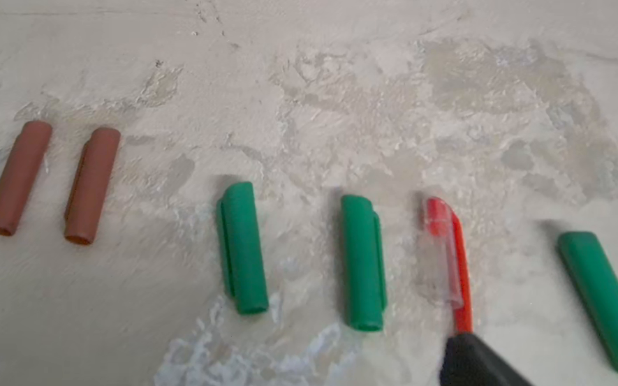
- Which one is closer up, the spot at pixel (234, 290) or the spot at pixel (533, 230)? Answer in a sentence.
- Between the spot at pixel (533, 230) and the spot at pixel (234, 290), the nearer to the camera turns out to be the spot at pixel (234, 290).
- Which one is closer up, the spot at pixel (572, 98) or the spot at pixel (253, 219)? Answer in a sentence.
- Between the spot at pixel (253, 219) and the spot at pixel (572, 98), the nearer to the camera turns out to be the spot at pixel (253, 219).
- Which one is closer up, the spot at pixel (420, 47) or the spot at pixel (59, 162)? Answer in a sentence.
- Between the spot at pixel (59, 162) and the spot at pixel (420, 47), the nearer to the camera turns out to be the spot at pixel (59, 162).
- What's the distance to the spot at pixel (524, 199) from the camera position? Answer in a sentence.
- The depth of the spot at pixel (524, 199) is 210 mm.
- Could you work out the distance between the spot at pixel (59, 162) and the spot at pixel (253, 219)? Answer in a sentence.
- The spot at pixel (253, 219) lies at a distance from the spot at pixel (59, 162) of about 83 mm.
